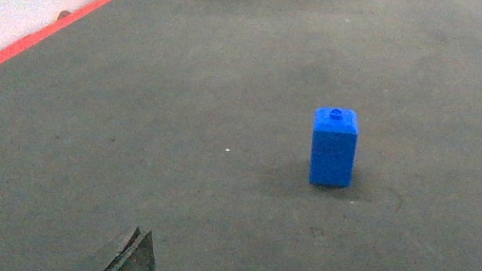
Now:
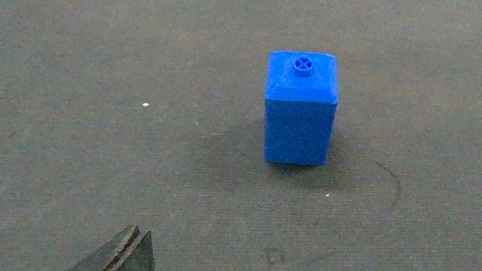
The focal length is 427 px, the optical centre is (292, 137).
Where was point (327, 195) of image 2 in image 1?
[351, 202]
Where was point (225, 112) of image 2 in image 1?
[281, 156]
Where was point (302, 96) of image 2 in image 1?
[336, 130]
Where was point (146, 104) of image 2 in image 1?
[228, 150]
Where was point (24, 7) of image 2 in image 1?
[142, 96]
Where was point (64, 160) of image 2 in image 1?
[176, 176]
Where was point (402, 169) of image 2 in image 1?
[403, 191]
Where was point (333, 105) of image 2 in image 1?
[355, 136]
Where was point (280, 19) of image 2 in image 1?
[316, 108]
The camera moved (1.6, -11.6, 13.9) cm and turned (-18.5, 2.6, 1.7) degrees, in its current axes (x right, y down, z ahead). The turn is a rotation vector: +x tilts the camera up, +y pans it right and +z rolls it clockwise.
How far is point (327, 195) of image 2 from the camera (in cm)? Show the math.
Match in image 1: (351, 202)
Lens distortion: small
With the camera's turn undone = (351, 202) rotated by (18.5, -2.6, -1.7) degrees = (331, 61)
Shift in y = 61 − 195 = -134 px
Pixels from centre = 61 − 137 = -76 px
Depth = (focal length × move down − pixels from centre × move ahead) / shift = (427 × (-11.6) − (-76) × 13.9) / (-134) = (-4953.2 − (-1056.4)) / (-134) = -3896.8 / (-134) = 29.1 cm
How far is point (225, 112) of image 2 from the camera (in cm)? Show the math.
Match in image 1: (281, 156)
Lens distortion: small
With the camera's turn undone = (281, 156) rotated by (18.5, -2.6, -1.7) degrees = (259, 15)
Shift in y = 15 − 112 = -97 px
Pixels from centre = 15 − 137 = -122 px
Depth = (focal length × move down − pixels from centre × move ahead) / shift = (427 × (-11.6) − (-122) × 13.9) / (-97) = (-4953.2 − (-1695.8)) / (-97) = -3257.4 / (-97) = 33.6 cm
